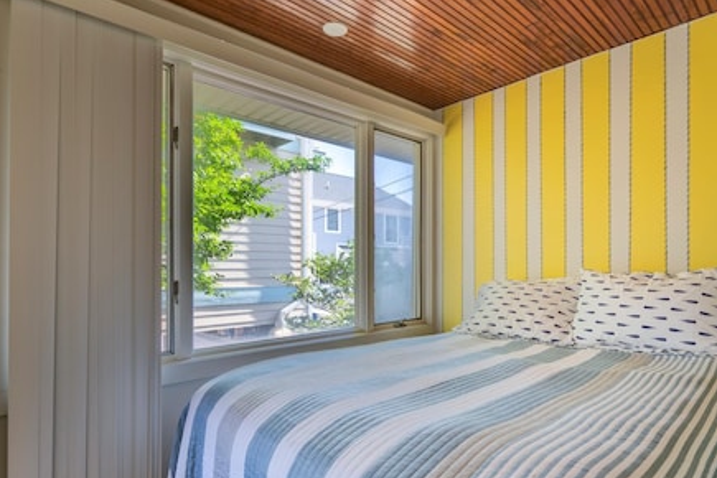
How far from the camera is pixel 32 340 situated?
1651 millimetres

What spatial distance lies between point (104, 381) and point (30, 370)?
0.26 m

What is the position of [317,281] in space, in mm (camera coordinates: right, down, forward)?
(-267, 284, 2878)

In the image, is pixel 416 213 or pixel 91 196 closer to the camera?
pixel 91 196

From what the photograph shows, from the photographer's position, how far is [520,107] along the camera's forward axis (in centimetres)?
297

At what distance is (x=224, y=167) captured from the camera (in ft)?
8.02

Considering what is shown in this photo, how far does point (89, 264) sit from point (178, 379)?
681mm

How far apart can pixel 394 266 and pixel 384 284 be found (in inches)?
6.9

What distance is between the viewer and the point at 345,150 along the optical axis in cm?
309

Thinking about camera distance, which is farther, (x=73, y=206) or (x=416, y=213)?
(x=416, y=213)

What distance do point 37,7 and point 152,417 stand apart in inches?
67.3

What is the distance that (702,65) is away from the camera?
2214 millimetres

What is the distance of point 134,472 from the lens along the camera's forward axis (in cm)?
187

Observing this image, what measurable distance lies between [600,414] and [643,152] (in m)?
1.88

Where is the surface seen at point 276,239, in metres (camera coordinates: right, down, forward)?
(-0.50, 0.01, 2.67)

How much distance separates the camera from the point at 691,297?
188 centimetres

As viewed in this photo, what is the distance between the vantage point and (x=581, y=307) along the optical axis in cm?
221

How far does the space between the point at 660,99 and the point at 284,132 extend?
85.3 inches

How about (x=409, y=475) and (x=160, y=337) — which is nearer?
(x=409, y=475)

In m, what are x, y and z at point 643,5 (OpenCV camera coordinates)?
(1.41, -1.14, 2.12)

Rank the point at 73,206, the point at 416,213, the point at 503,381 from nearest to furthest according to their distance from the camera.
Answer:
1. the point at 503,381
2. the point at 73,206
3. the point at 416,213

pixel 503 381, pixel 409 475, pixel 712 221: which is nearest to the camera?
pixel 409 475

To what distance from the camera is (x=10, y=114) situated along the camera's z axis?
1667 mm
